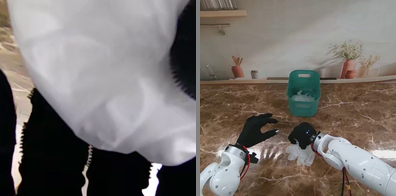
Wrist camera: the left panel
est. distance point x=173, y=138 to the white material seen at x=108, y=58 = 35 millimetres
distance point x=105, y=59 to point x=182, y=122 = 33 millimetres
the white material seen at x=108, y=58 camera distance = 77 millimetres
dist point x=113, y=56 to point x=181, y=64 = 19 millimetres
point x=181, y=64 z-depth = 74 millimetres
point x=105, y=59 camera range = 77 millimetres
